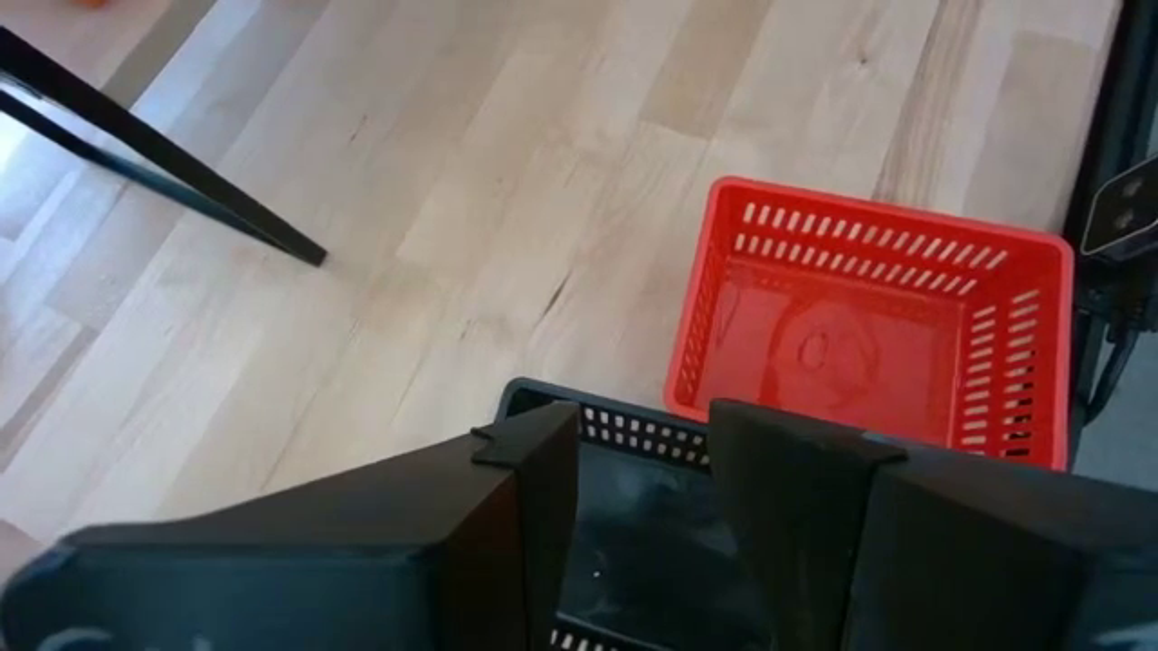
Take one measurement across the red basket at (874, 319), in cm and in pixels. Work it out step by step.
Actual size ≈ 15.7 cm
Opposite edges: (685, 294), (1067, 347)
Size in pixels = √((1067 - 685)² + (347 - 294)²) = 386 px
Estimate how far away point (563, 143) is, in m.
0.36
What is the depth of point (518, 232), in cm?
34.3
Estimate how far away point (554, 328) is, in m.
0.32
